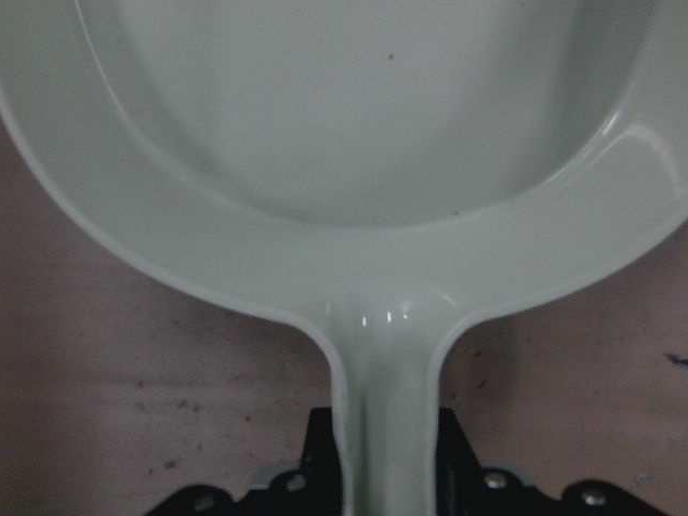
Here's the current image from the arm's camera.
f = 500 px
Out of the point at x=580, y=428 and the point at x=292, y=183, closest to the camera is the point at x=292, y=183.
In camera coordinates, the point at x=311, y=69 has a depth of 18.0 centimetres.
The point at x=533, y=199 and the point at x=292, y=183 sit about 8.8 centimetres from each other.
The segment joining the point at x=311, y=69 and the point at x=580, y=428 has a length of 18.8 centimetres.
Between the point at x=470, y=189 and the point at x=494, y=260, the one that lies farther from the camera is the point at x=470, y=189.
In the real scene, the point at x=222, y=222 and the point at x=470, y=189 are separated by 9.1 centimetres, point to point.
